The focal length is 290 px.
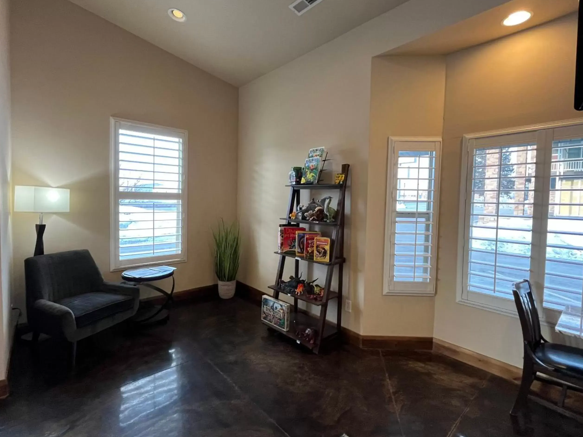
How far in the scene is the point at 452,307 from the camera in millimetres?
2681

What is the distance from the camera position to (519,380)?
236cm

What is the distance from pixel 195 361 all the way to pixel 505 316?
2.66 metres

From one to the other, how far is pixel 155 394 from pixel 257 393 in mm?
750

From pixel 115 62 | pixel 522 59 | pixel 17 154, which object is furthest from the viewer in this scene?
pixel 115 62

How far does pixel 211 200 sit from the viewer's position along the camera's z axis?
4.18 meters

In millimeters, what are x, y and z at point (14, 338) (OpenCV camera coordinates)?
(-2636, 1132, 2716)

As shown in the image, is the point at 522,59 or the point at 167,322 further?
the point at 167,322

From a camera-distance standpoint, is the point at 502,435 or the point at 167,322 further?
the point at 167,322

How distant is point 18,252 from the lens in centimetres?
287

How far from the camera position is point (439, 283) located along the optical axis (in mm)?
2741

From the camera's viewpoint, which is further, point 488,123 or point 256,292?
point 256,292

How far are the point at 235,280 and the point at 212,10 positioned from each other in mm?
3340

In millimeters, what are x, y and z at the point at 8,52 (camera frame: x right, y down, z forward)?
(-2576, -1510, 2515)

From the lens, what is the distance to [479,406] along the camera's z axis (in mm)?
2080

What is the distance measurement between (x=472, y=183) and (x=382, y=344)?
5.65 ft

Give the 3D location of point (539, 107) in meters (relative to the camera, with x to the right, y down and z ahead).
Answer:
(1.89, -0.85, 2.17)

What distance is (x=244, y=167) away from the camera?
4285 millimetres

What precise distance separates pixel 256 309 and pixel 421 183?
2.57 m

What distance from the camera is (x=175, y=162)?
3.80 metres

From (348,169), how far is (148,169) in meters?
2.50

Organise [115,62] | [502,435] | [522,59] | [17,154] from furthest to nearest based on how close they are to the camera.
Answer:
1. [115,62]
2. [17,154]
3. [522,59]
4. [502,435]

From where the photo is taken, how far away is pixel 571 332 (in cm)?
177
